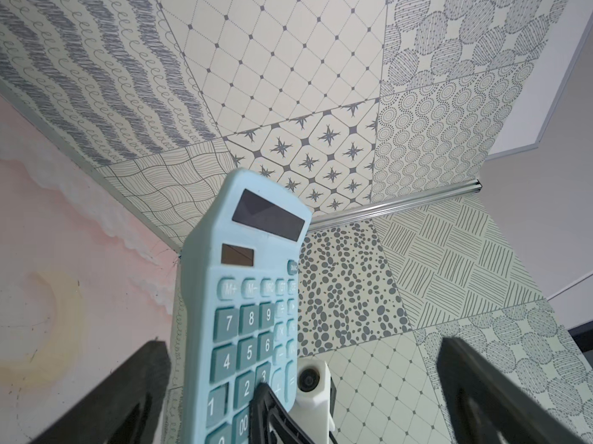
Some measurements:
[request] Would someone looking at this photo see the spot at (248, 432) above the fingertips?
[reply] no
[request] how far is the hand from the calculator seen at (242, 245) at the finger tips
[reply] 3.3 in
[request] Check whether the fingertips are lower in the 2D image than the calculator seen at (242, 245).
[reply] yes
